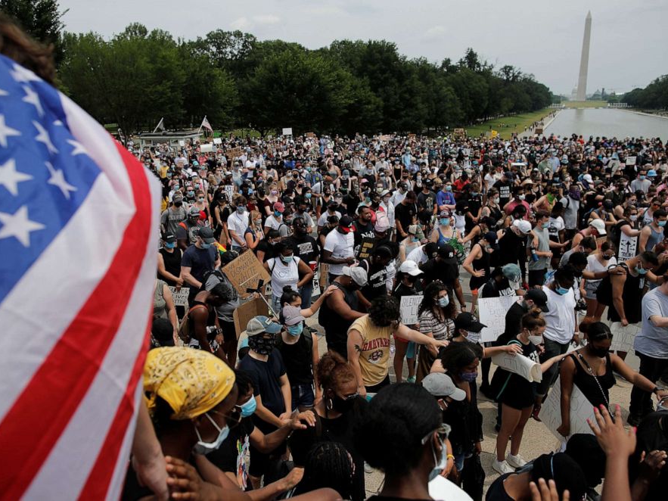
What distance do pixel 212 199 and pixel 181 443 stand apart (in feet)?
40.1

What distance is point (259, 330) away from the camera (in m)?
4.12

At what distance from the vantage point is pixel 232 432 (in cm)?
315

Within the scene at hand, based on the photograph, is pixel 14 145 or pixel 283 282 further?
pixel 283 282

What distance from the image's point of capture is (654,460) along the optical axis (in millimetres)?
2912

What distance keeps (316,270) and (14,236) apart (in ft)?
25.4

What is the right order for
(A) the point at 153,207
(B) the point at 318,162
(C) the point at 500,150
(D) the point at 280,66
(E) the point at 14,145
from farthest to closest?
(D) the point at 280,66, (C) the point at 500,150, (B) the point at 318,162, (A) the point at 153,207, (E) the point at 14,145

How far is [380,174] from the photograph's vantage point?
60.3 ft

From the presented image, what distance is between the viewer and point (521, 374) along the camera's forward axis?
14.8 ft

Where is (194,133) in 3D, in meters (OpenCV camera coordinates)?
(-15.82, -13.28, 56.75)

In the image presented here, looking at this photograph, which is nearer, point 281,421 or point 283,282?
point 281,421

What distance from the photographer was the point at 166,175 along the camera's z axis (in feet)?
63.9

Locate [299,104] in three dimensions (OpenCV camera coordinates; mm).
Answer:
(-3550, -15163, 51975)

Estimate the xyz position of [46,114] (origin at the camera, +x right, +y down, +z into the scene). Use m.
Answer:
(-0.83, -0.39, 1.44)

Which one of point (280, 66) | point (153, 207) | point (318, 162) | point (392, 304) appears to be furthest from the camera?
point (280, 66)

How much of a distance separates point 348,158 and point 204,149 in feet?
32.3

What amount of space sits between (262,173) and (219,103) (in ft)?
162

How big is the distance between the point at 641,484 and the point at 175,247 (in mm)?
6508

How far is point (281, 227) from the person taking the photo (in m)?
9.02

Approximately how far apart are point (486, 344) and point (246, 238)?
4.73 metres

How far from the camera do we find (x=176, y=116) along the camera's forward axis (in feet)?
201

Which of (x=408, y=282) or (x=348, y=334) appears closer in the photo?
(x=348, y=334)

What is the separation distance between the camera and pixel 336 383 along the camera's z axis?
3.50 meters
